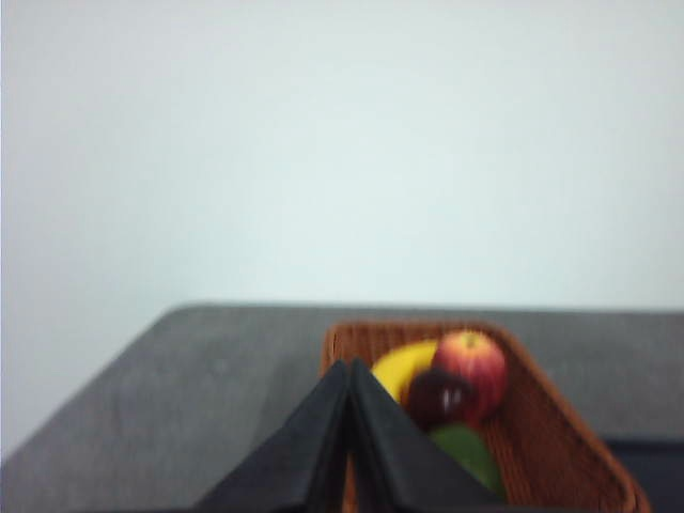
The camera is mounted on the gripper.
To open up the sideways distance to the avocado @ <470, 454>, should the arm shift right or left as seen by the wrist camera?

Left.

In a vertically flipped version of this photo, is the avocado @ <470, 454> on the right or left?

Right.

Reading the image from its top edge downward, does the banana @ <403, 368> come after the avocado @ <470, 454>?

No.

If something struck the wicker basket @ <556, 428> on its right as seen in the photo, would the wicker basket @ <556, 428> move toward the edge or the middle of the frame?

The middle.

